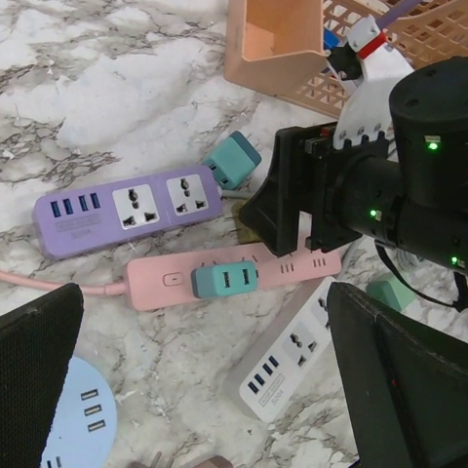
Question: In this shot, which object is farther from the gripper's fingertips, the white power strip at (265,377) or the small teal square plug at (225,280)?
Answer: the white power strip

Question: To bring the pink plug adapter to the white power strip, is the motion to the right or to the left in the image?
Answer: right

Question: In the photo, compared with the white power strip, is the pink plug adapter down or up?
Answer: up

